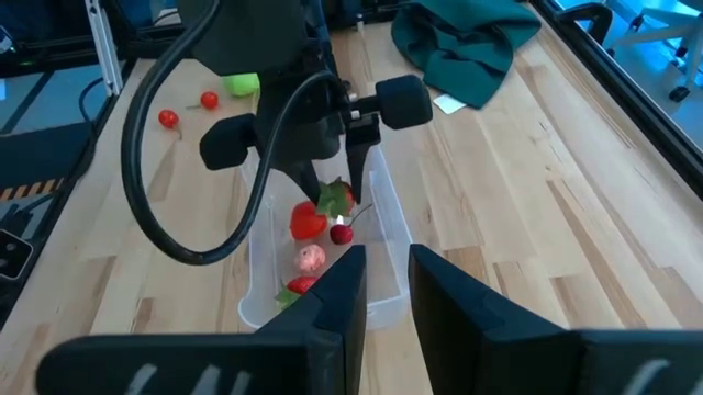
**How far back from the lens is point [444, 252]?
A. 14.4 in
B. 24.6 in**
A

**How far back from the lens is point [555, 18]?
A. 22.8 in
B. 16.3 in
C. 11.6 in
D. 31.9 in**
A

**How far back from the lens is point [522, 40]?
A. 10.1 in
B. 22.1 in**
B

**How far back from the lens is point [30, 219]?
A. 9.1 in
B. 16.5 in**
B

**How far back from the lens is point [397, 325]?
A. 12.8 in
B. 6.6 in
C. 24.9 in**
A

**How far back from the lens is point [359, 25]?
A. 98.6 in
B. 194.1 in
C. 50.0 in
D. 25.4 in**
D

